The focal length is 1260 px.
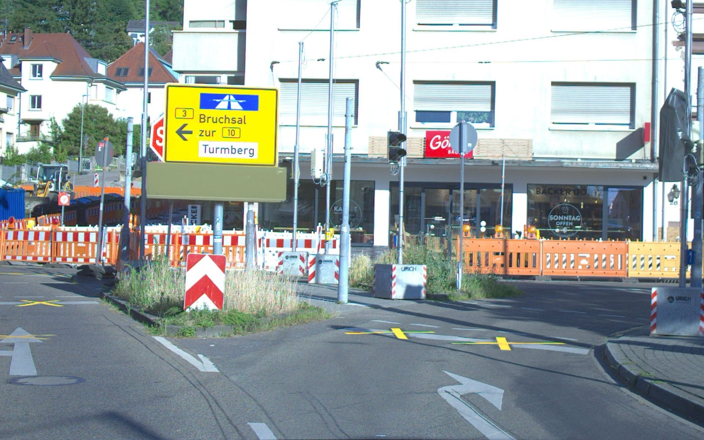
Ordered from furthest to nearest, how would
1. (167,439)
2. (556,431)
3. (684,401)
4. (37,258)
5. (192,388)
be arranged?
1. (37,258)
2. (192,388)
3. (684,401)
4. (556,431)
5. (167,439)

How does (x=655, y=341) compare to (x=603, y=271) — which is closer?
(x=655, y=341)

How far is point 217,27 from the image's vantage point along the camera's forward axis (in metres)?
40.6

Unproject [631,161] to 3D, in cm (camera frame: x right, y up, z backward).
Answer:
(849, 161, -3776)

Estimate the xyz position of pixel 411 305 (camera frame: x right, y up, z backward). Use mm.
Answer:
(1061, -1535, -21523)

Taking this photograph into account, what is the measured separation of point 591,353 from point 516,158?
2179cm

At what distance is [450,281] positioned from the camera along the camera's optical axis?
23545mm

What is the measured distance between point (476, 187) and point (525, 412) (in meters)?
28.4

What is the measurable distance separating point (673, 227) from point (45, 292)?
68.4 feet

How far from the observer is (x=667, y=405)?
10.9 m

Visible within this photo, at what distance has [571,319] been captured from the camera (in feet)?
65.3

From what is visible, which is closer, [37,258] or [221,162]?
[221,162]

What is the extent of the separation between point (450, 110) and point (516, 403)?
1122 inches

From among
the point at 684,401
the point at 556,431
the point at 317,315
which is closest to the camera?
the point at 556,431

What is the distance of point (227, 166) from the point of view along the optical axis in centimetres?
1869

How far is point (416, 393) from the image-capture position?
11.3 m

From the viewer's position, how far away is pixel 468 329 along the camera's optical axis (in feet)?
58.2

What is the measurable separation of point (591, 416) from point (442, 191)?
108 ft

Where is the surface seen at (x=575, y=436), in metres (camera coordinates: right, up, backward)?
(1.71, -1.66, -9.53)

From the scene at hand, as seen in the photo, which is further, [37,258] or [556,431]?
[37,258]

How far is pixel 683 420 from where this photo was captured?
10.3 metres

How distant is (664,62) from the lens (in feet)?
124

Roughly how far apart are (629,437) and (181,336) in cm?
758
